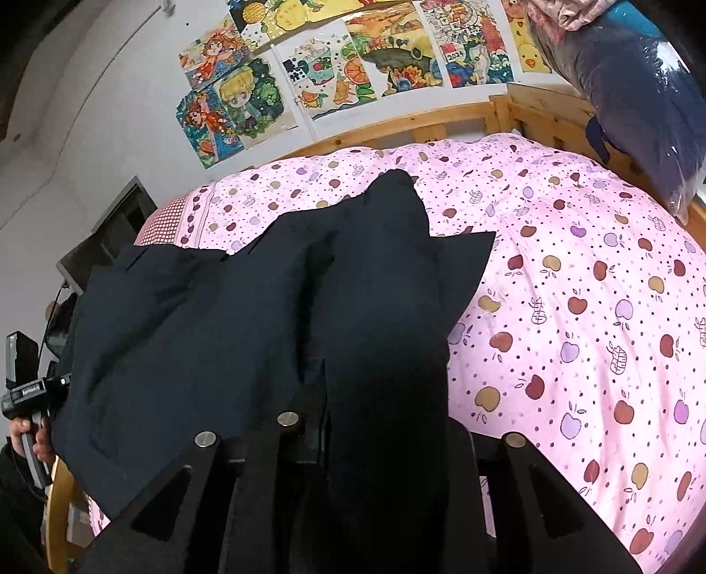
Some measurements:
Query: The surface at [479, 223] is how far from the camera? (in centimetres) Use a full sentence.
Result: In this image, the depth of the surface at [479, 223] is roughly 28.7 cm.
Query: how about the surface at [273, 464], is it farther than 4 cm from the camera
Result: yes
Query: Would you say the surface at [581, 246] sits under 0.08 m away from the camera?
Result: no
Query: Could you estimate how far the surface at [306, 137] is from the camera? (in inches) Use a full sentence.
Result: The estimated depth of the surface at [306, 137] from the camera is 36.7 in.
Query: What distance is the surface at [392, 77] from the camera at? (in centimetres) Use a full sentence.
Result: The surface at [392, 77] sits 72.7 cm from the camera.
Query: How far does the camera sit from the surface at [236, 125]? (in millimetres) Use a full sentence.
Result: The surface at [236, 125] sits 897 mm from the camera.
